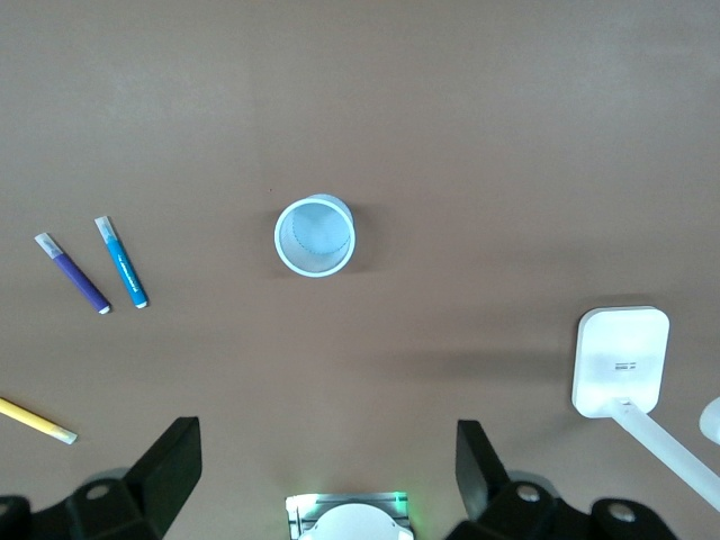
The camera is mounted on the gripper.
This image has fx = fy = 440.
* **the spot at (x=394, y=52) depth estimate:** 52.2 cm
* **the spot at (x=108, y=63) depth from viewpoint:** 52.9 cm
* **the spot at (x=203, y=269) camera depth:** 59.9 cm
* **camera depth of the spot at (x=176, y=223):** 58.2 cm
